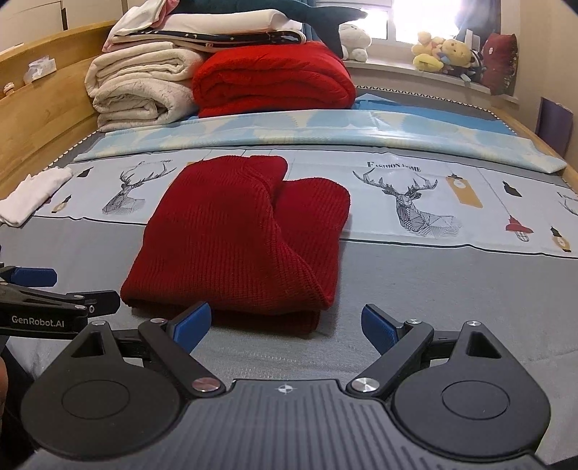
farther from camera: the spot at pixel <304, 89> or the spot at pixel <477, 99>?
Answer: The spot at pixel <477, 99> is the farther one.
Would you say the spot at pixel <137, 97> is behind the spot at pixel <304, 242>, depth-wise, from the camera's view?
Answer: yes
How far from the spot at pixel <304, 89> is the spot at pixel <137, 97>? Report lengths in metres. Roughly is fine.
Answer: About 0.67 m, straight-line.
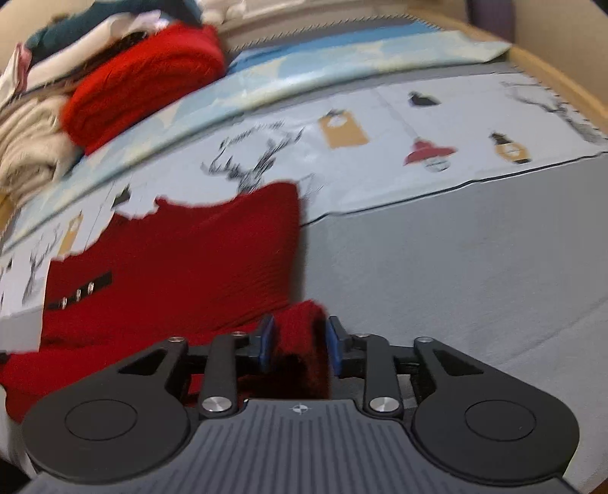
farther from camera: the spot at pixel <203, 350> or the spot at pixel <465, 207>?
Answer: The spot at pixel <465, 207> is the farther one.
How far from the spot at pixel <393, 279> is the spot at pixel <465, 207>? Report lengths in metres. Roughly is fine.
Answer: About 0.12 m, straight-line.
